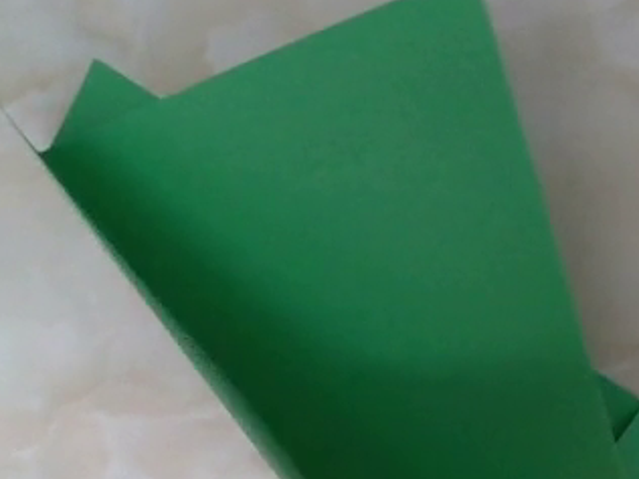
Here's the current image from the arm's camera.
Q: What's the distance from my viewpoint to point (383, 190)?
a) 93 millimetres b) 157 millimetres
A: a
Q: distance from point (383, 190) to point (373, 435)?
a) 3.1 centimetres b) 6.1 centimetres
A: a
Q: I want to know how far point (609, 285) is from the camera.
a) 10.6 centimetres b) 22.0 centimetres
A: a
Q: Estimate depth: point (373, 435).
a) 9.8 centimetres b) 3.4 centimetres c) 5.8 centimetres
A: a
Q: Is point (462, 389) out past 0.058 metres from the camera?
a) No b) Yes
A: b
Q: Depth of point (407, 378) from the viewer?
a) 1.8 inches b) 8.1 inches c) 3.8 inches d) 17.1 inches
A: c
